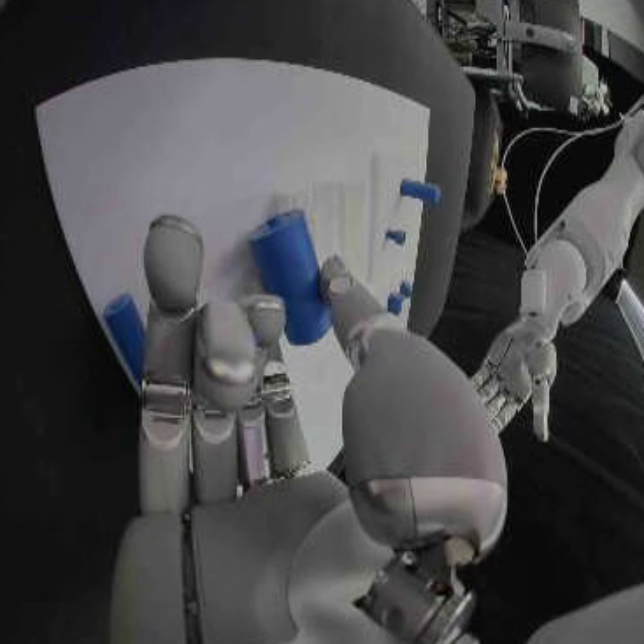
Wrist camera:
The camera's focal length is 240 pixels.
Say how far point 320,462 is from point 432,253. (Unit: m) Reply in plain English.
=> About 0.375 m apart.
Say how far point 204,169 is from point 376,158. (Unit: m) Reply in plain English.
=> About 0.158 m apart.
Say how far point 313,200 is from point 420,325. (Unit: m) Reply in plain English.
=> About 0.450 m apart.
